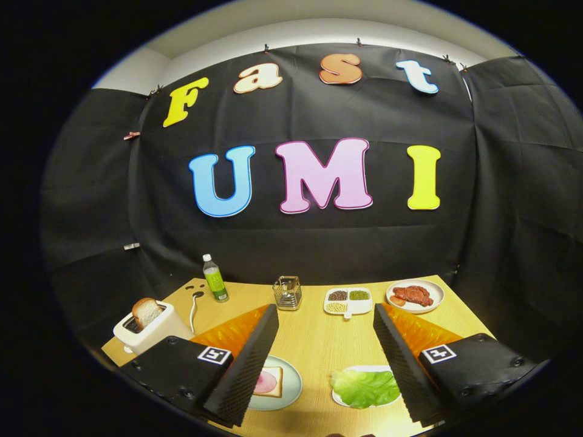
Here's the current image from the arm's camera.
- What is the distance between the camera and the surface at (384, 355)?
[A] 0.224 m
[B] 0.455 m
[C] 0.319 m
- [C] 0.319 m
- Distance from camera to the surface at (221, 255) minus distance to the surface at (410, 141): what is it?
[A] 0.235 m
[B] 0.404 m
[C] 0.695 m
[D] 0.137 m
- [A] 0.235 m
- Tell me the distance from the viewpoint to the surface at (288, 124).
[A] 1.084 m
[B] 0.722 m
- [B] 0.722 m
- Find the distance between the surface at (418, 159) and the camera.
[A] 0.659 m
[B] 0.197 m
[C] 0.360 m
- [A] 0.659 m
